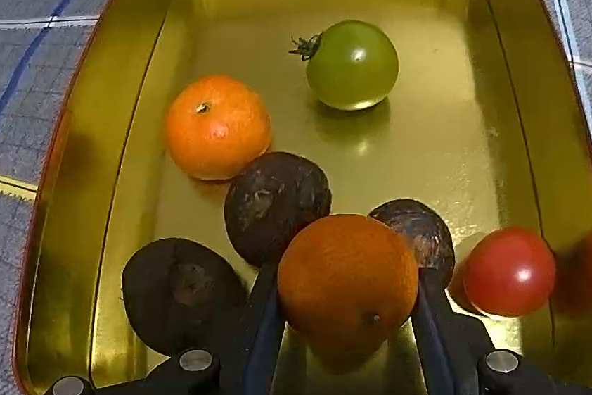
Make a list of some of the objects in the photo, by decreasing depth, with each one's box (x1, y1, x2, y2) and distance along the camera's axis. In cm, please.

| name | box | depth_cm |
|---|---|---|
| green tomato | [291, 20, 399, 111] | 15.9 |
| red tomato | [461, 227, 556, 317] | 12.6 |

